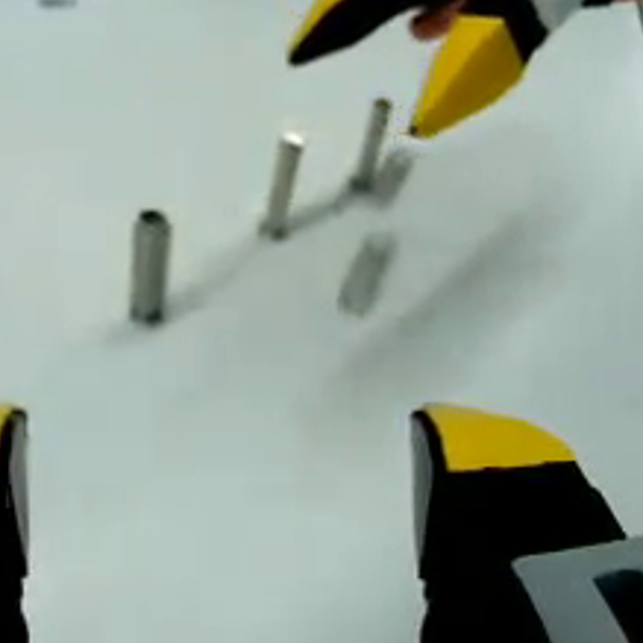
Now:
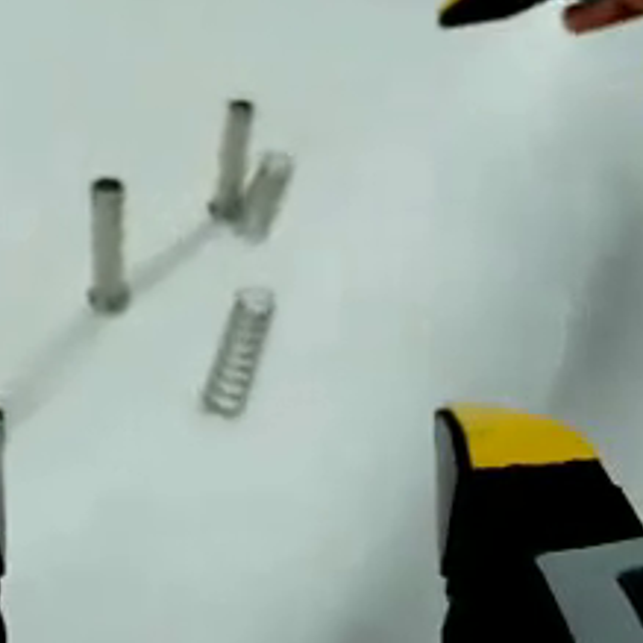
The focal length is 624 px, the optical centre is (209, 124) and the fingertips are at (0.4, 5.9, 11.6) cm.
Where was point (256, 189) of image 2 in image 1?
[387, 169]
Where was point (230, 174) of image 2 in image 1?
[368, 156]
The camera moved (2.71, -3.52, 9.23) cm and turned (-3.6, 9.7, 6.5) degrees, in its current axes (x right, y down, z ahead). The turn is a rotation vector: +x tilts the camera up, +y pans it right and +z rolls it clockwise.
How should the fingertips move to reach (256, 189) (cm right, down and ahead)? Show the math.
Same point in image 1: (387, 169)
Lens distortion: small
Without the rotation = (387, 169) rotated by (3.6, -9.7, -6.5) degrees = (279, 115)
Disparity in y = 115 - 189 = -74 px
Pixels from centre = 115 - 124 = -9 px
Depth = (focal length · move down - pixels from centre · move ahead) / disparity = (624 · (-3.52) - (-9) · 9.23) / (-74) = (-2196.48 - (-83.07)) / (-74) = -2113.41 / (-74) = 28.6 cm
Right of the camera = (x - centre x) · depth / focal length = (256 - 209) · 28.6 / 624 = 2.2 cm
Down from the camera = (y - centre y) · depth / focal length = (189 - 124) · 28.6 / 624 = 3.0 cm
From the fingertips = (right, down, depth) - fingertips = (2.2, 3.0, 28.6) - (0.4, 5.9, 11.6) = (1.8, -2.9, 17.0) cm
Would closing now pinch that exact spot? no
